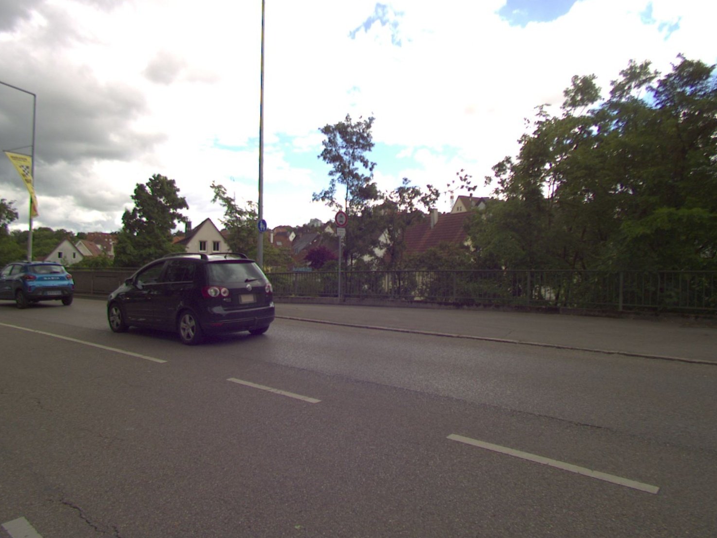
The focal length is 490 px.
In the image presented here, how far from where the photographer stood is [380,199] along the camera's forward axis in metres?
20.9

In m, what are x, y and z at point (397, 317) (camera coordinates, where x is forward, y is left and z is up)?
(12.48, -0.97, -1.21)

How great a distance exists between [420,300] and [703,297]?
7601 millimetres

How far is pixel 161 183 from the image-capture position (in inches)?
1182

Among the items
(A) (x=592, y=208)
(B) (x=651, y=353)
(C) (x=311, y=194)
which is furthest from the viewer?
(C) (x=311, y=194)

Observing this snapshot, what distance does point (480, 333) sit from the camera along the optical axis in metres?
9.13

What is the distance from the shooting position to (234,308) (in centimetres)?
743

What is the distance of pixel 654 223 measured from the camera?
12233mm

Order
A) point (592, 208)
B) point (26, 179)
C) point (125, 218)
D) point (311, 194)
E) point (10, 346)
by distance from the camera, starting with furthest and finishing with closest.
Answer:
point (125, 218) > point (26, 179) > point (311, 194) > point (592, 208) > point (10, 346)

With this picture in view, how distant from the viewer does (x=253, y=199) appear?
2756 centimetres

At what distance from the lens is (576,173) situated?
13423mm

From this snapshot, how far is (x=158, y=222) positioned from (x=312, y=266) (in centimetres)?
3029

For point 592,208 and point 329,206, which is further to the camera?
point 329,206

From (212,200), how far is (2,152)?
10749 mm

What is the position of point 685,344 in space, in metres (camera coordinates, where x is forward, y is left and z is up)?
(8.26, -5.37, -1.20)

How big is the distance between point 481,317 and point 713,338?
16.4 ft

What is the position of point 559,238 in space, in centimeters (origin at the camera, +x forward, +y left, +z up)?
(1783, -723, 108)

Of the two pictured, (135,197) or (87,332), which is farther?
(135,197)

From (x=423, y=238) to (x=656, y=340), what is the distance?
40.0 m

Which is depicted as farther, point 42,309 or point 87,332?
point 42,309

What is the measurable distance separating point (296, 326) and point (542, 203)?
1160cm

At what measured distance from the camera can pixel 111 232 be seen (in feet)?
95.3

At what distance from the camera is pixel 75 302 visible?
15.7 metres
